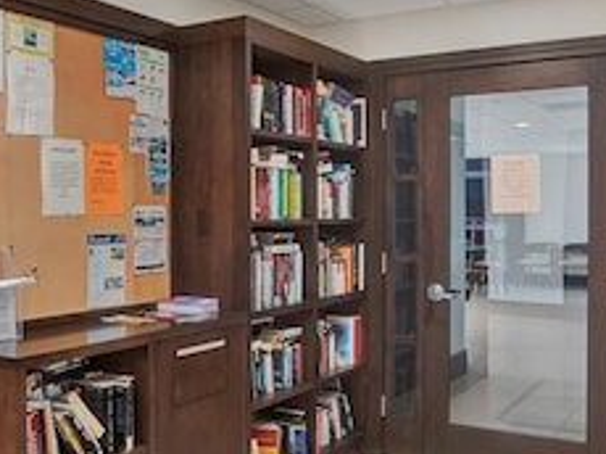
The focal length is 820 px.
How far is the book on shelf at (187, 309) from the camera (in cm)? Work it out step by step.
Edge pixels: (155, 309), (220, 309)
Real size ≈ 28.5 cm
Size in pixels = 220 − 155 = 65 px
Depth = focal length × real size ÷ size in pixels = 820 × 28.5 ÷ 65 = 359.5 cm
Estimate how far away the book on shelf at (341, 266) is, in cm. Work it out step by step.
Edge pixels: (341, 242), (341, 296)
Real size ≈ 30.1 cm
Size in pixels = 296 − 242 = 54 px
Depth = focal length × real size ÷ size in pixels = 820 × 30.1 ÷ 54 = 457.1 cm
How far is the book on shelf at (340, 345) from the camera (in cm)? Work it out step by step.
Edge pixels: (338, 314), (338, 374)
Real size ≈ 33.1 cm
Size in pixels = 374 − 314 = 60 px
Depth = focal length × real size ÷ size in pixels = 820 × 33.1 ÷ 60 = 452.4 cm
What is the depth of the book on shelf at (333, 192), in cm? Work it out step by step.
Edge pixels: (329, 157), (327, 220)
Real size ≈ 34.3 cm
Size in pixels = √((329 − 327)² + (220 − 157)²) = 63 px
Depth = focal length × real size ÷ size in pixels = 820 × 34.3 ÷ 63 = 446.4 cm
